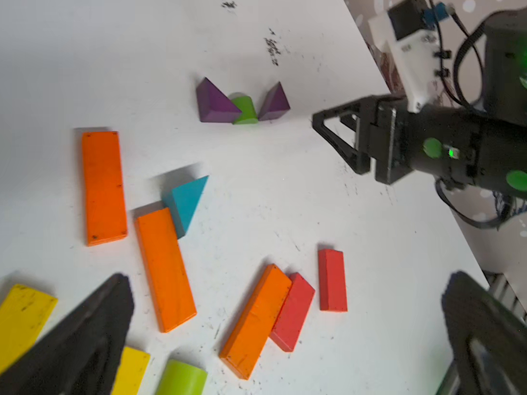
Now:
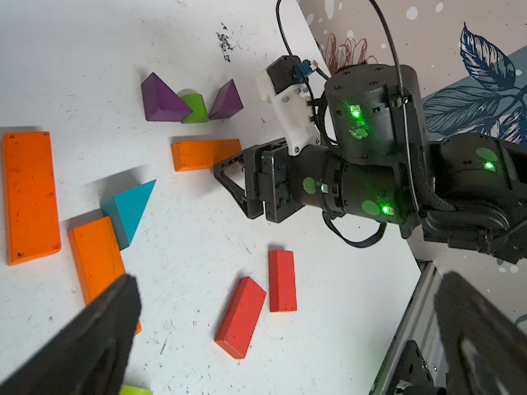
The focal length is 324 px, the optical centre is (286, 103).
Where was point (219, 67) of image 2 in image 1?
[267, 71]
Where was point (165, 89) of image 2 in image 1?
[217, 92]
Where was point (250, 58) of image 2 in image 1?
[298, 61]
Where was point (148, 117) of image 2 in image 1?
[202, 119]
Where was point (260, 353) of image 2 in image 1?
[310, 349]
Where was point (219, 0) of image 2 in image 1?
[267, 7]
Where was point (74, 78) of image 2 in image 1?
[138, 84]
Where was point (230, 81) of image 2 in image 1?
[278, 84]
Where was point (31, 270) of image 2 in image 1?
[104, 251]
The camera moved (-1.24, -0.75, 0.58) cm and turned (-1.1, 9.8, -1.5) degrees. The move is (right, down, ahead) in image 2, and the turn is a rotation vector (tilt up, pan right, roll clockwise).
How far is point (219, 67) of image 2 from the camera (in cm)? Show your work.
Same point in image 1: (267, 71)
Lens distortion: small
Corrected for the turn = (267, 71) rotated by (1.1, -9.8, 1.5) degrees = (211, 63)
Parallax in x = 211 − 219 = -8 px, too small to triangulate
Depth by eye ≈ 46.5 cm
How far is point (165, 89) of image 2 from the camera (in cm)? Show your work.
Same point in image 1: (217, 92)
Lens distortion: small
Corrected for the turn = (217, 92) rotated by (1.1, -9.8, 1.5) degrees = (157, 82)
Parallax in x = 157 − 165 = -8 px, too small to triangulate
Depth by eye ≈ 34.8 cm
